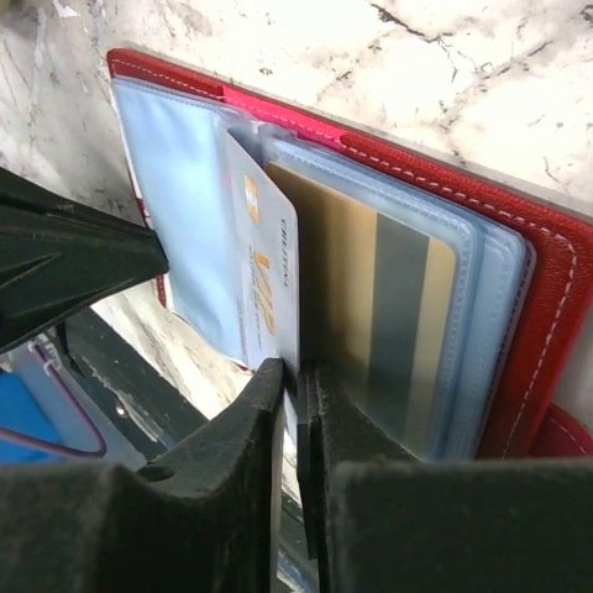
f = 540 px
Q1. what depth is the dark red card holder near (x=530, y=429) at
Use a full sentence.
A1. The depth at the dark red card holder is 109 mm.

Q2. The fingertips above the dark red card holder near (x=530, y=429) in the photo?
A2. Yes.

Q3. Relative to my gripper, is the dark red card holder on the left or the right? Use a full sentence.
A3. To reach the dark red card holder, the hand has to go right.

